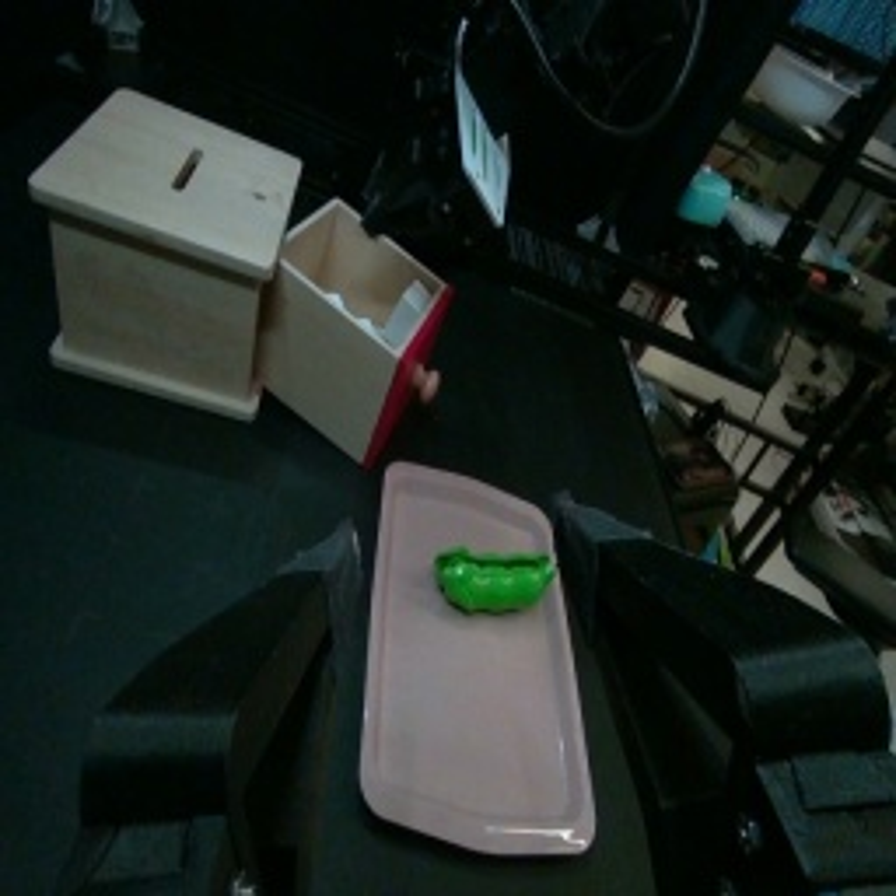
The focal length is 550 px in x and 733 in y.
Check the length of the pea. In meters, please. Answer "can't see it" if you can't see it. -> Around 0.085 m
